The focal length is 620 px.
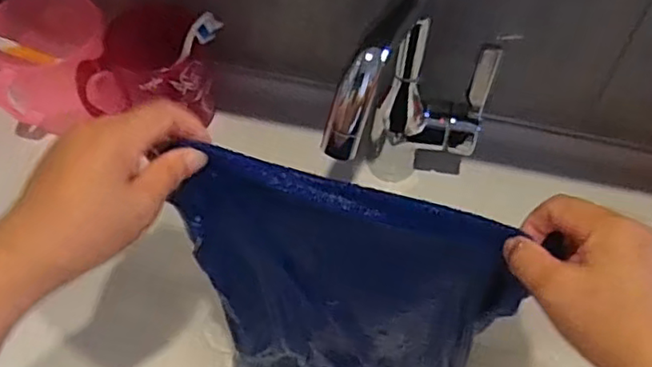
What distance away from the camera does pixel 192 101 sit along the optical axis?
1.844 feet

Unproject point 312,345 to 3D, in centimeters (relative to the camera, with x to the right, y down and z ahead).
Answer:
(-1.1, 13.7, 51.7)

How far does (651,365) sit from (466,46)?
1.091 ft

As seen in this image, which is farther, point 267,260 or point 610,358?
point 267,260

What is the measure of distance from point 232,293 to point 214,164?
0.13 m

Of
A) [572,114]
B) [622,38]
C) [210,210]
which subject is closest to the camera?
[210,210]

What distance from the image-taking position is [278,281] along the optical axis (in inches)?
17.64

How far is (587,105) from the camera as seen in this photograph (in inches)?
22.20

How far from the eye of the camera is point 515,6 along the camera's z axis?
510mm

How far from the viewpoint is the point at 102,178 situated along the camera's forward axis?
0.33m

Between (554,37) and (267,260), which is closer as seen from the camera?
(267,260)

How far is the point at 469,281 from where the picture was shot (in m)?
0.41

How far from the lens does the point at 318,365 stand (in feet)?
1.81

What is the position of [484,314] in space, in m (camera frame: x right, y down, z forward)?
(0.112, 0.093, 0.426)

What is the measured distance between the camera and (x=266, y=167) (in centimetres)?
37.9

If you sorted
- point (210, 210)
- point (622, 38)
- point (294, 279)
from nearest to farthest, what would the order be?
1. point (210, 210)
2. point (294, 279)
3. point (622, 38)

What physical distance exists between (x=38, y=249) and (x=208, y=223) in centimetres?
11.4

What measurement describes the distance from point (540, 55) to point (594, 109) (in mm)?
83

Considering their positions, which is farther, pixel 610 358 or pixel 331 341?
pixel 331 341

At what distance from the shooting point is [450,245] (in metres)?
0.39

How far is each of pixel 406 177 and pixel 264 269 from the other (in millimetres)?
196

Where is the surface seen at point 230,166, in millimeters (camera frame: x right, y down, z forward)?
(-57, -10, 378)

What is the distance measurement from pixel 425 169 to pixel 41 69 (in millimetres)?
352
